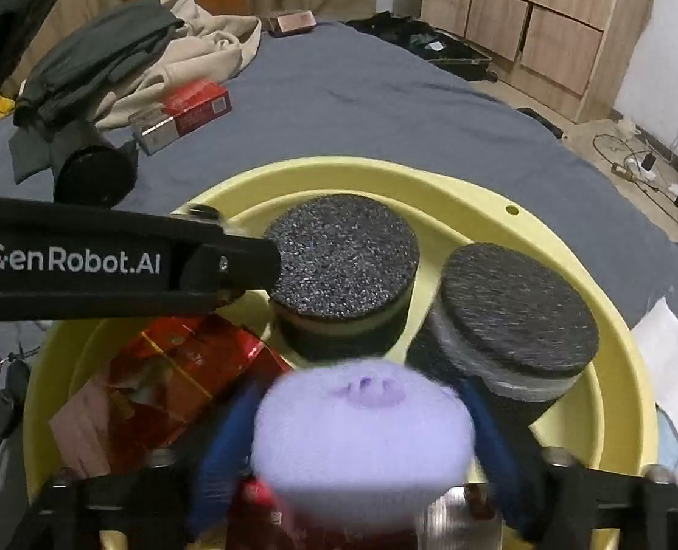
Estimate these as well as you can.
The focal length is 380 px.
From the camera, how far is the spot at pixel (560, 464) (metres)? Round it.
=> 0.07 metres
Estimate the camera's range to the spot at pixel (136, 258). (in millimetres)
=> 83 millimetres
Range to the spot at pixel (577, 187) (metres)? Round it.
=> 0.26 metres
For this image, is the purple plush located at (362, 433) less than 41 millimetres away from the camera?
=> No
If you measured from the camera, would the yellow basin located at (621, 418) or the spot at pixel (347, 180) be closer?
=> The yellow basin located at (621, 418)
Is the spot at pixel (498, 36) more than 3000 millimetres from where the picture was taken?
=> No
